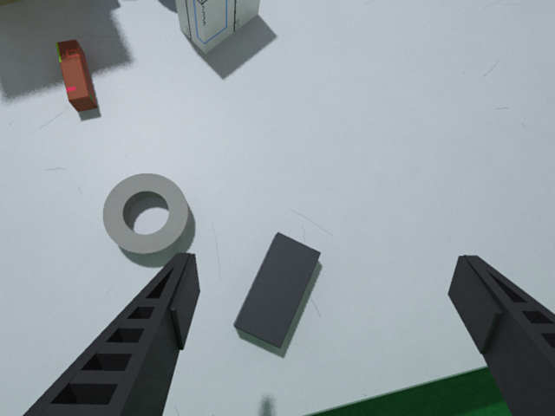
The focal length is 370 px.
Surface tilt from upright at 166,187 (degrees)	90
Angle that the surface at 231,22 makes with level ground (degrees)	90
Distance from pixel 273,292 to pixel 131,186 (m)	0.128
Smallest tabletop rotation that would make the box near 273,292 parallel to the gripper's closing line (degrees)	66
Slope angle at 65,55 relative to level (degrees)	0
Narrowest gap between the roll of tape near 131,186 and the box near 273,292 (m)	0.063
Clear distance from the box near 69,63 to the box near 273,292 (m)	0.174
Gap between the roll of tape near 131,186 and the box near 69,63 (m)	0.070
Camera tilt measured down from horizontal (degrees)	75
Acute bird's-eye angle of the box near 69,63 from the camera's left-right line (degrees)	73
